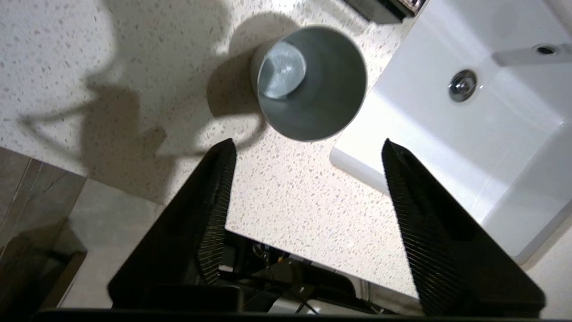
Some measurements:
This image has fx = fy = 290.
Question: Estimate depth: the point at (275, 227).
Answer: 0.367 m

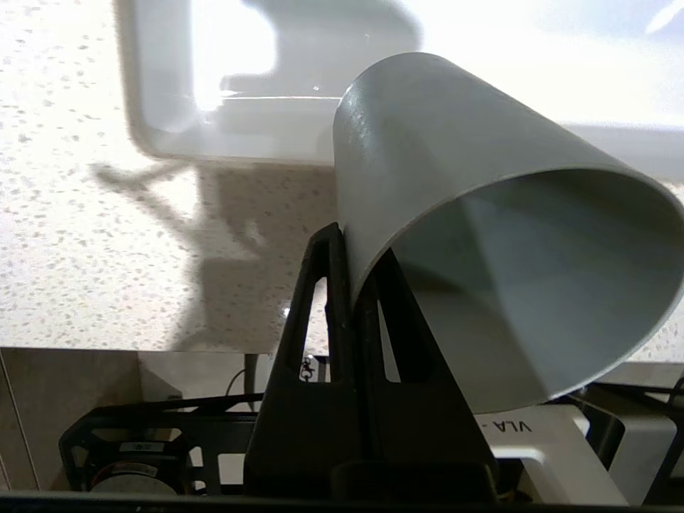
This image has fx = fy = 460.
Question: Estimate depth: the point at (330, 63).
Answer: 0.254 m

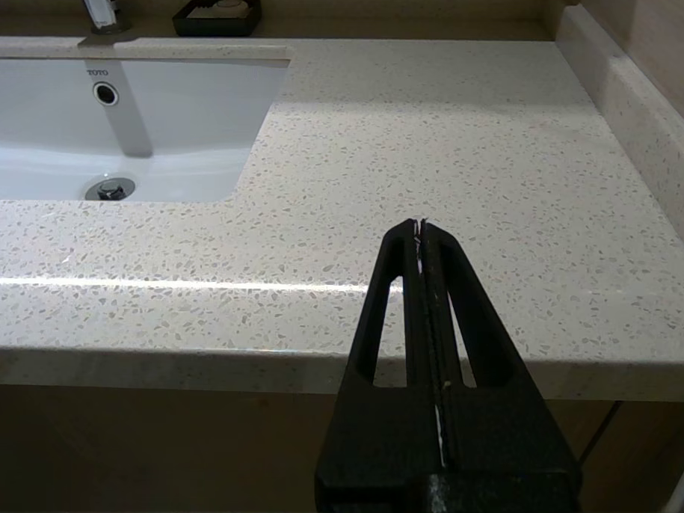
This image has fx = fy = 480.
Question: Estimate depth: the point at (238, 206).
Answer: 0.338 m

